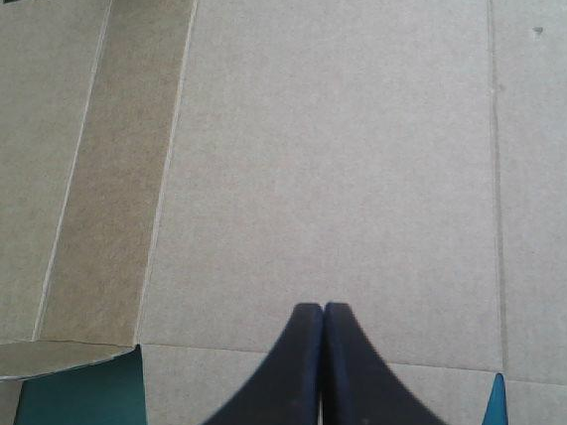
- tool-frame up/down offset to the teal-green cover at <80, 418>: Down: 5.4 in.
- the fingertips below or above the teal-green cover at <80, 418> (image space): Above.
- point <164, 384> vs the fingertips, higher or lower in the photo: Lower.
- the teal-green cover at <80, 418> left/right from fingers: Left: 5.3 in.
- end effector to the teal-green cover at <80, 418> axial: 4.6 in.
